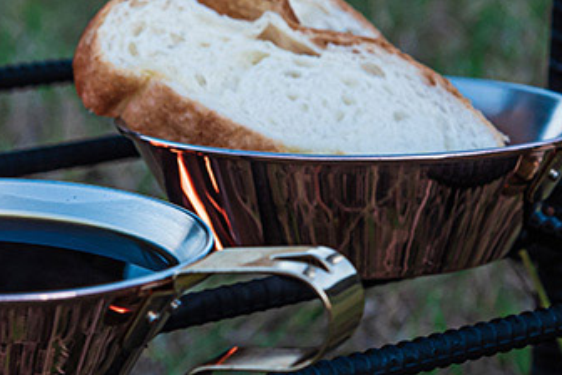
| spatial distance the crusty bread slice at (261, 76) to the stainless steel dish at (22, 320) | 16.2 cm. |
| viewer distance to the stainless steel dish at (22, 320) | 55.8 cm. |
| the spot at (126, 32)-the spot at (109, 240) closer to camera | The spot at (109, 240). |
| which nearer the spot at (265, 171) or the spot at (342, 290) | The spot at (342, 290). |
